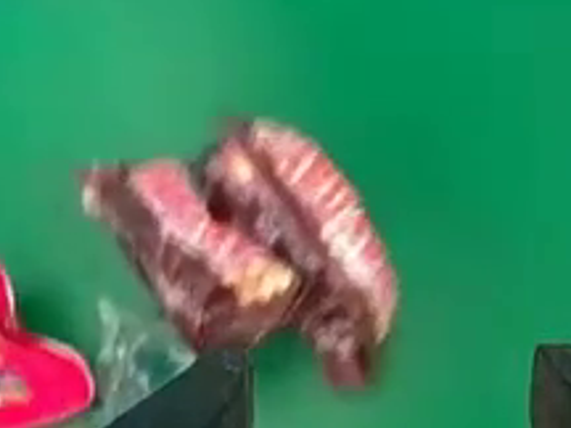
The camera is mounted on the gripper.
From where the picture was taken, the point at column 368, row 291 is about 9.9 inches away.
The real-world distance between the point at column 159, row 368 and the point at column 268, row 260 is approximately 2.1 inches.
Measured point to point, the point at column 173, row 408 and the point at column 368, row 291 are 6.7 inches apart.
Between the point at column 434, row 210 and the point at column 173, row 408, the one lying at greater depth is the point at column 434, row 210.
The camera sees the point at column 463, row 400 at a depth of 10.1 inches.
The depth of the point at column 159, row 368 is 10.6 inches.
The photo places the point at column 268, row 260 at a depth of 9.9 inches.
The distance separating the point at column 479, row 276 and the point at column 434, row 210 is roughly 1.0 inches.
